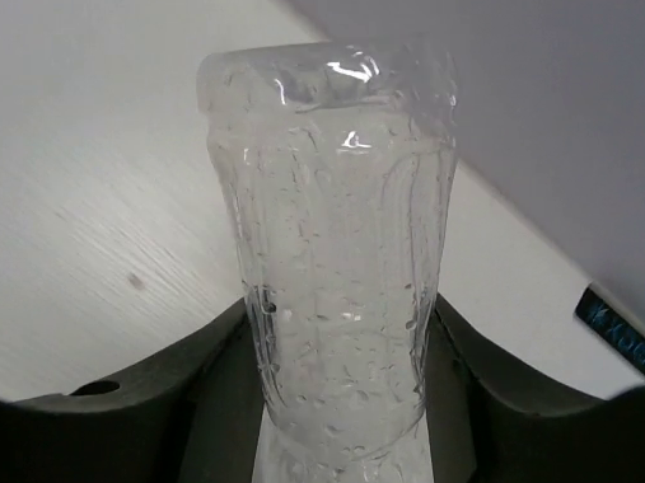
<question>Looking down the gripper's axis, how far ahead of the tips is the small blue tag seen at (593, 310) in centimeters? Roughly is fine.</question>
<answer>15 centimeters</answer>
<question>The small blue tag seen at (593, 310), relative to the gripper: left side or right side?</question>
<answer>right</answer>
